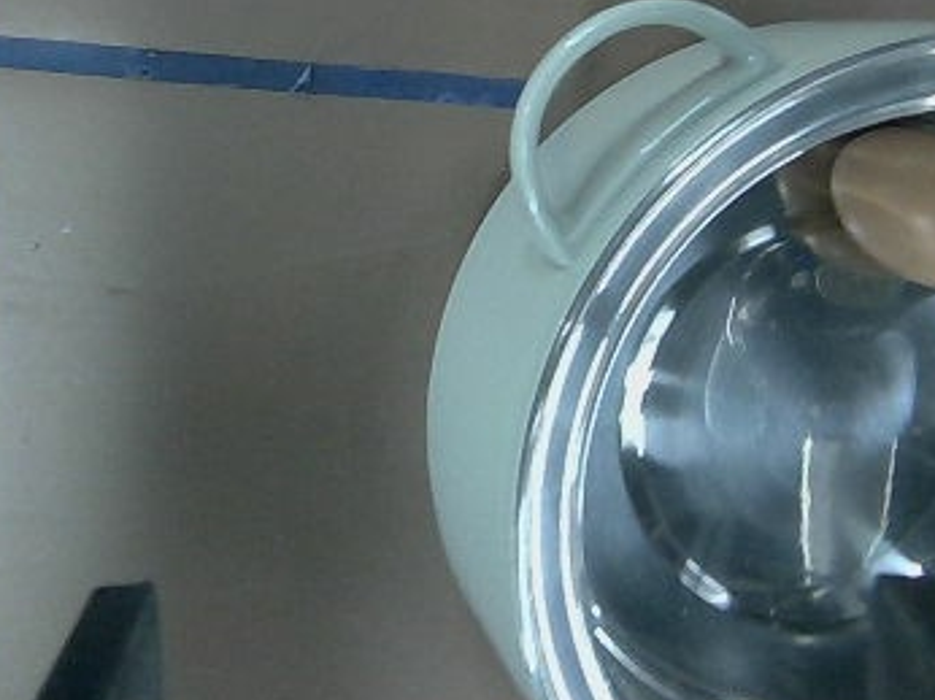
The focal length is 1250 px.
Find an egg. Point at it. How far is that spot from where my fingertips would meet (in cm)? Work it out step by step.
Where the fingertips would meet: at (506, 620), depth: about 16.0 cm
Egg: at (928, 206), depth: about 37.0 cm
Ahead = object depth - fingertip depth = 37.0 - 16.0 = 21.0 cm
Right of the fingertips: about 14.0 cm
Down from the fingertips: about -4.6 cm
Distance = sqrt(ahead^2 + right^2 + down^2) = sqrt(21.0^2 + 14.0^2 + (-4.6)^2) = 25.7 cm
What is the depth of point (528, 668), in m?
0.304
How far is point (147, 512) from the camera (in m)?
0.415
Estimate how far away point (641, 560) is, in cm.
40.1
